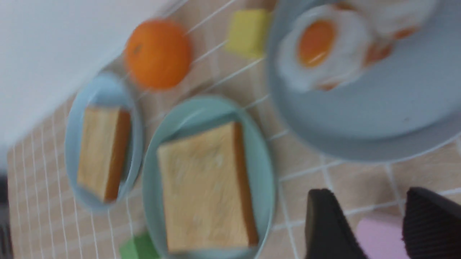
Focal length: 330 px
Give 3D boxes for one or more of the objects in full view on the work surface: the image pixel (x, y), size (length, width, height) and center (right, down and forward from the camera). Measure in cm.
yellow block: [248, 29], [4.1, 3.1, 3.4], [2.2, -8.9, 31.0] cm

